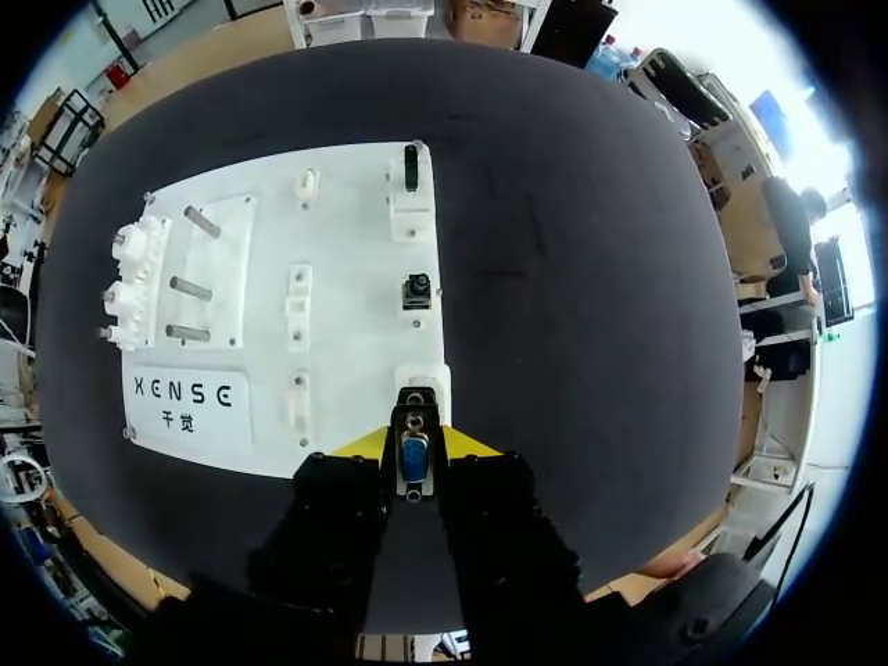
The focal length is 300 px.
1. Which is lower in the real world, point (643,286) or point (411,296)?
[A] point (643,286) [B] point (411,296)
A
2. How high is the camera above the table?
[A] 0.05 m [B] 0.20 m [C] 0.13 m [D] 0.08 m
B
